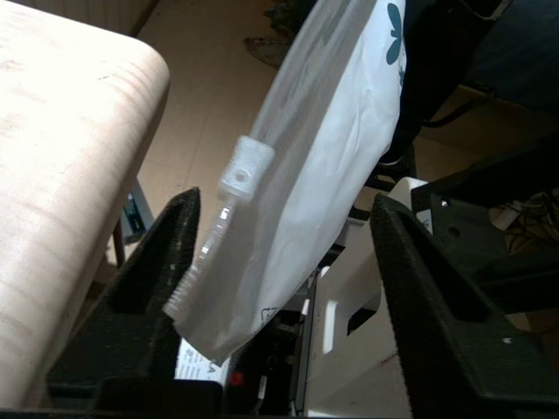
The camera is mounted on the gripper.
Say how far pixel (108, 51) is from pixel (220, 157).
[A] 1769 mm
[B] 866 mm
[B]
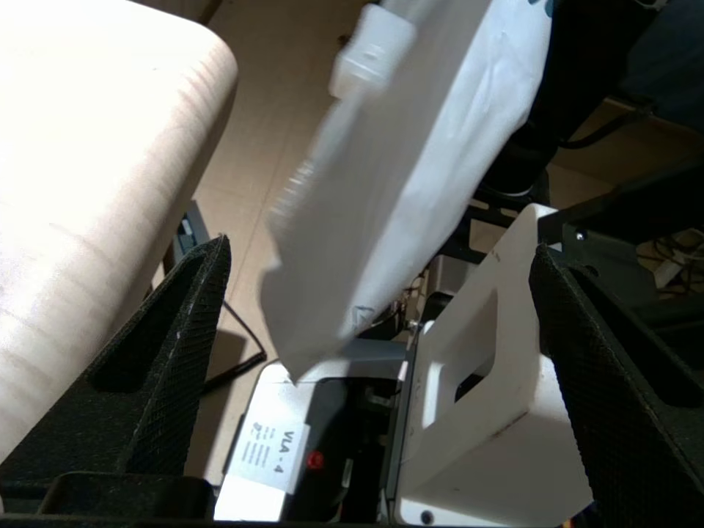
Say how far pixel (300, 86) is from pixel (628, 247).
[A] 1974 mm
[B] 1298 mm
[B]
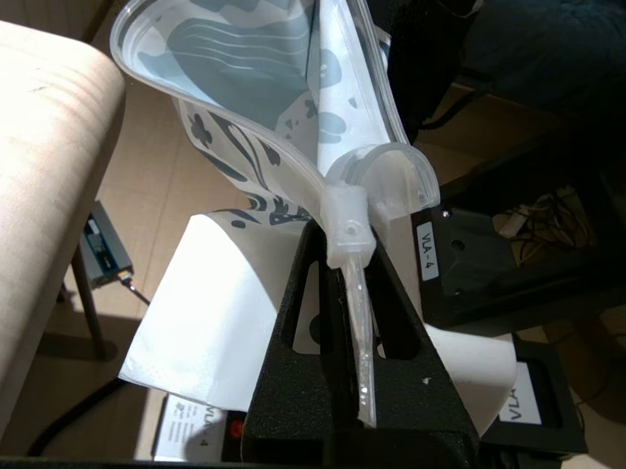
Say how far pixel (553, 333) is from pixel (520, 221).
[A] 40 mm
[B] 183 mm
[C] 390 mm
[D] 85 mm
[C]
